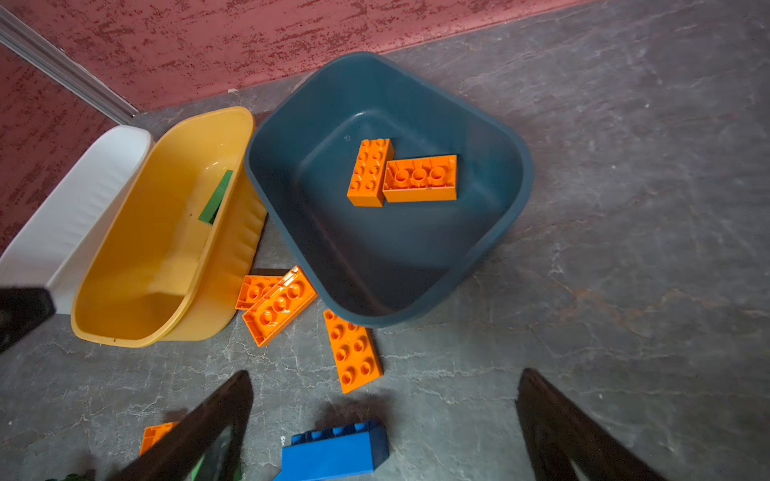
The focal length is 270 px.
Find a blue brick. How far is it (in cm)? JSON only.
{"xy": [341, 451], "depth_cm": 17.0}
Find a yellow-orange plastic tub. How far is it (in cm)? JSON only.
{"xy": [169, 266], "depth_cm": 33.5}
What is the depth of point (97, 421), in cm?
28.1
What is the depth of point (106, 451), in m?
0.263
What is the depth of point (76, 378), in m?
0.316
